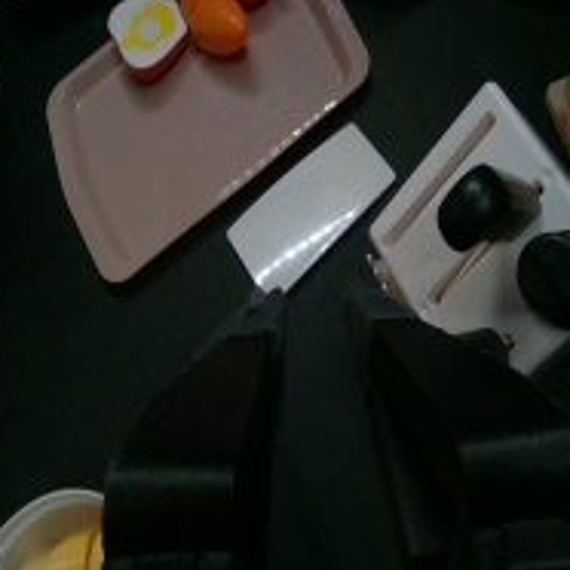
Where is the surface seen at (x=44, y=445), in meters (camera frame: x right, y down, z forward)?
(-0.153, 0.077, 0.315)

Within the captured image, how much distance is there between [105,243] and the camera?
0.341 metres

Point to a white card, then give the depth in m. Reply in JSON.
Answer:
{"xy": [314, 206], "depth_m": 0.326}

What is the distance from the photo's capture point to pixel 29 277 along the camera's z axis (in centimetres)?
35.3

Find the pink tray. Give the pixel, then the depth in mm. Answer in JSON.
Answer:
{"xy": [200, 139], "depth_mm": 358}

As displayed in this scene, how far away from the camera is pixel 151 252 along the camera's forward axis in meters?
0.333

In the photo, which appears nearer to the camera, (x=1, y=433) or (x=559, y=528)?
(x=559, y=528)

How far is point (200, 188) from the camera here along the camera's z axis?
13.61 inches

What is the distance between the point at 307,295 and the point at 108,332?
136 mm

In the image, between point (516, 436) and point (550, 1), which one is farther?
point (550, 1)

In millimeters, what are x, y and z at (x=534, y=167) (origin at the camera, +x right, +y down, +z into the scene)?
(91, -32, 170)

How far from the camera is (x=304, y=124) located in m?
0.340

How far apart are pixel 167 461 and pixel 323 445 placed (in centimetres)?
21.8

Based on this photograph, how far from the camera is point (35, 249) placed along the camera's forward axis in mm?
359

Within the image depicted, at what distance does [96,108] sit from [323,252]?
0.689ft

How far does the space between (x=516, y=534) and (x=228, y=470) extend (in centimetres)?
4.3

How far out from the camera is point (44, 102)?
0.398m

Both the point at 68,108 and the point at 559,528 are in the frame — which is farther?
the point at 68,108

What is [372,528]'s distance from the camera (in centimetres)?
26.6
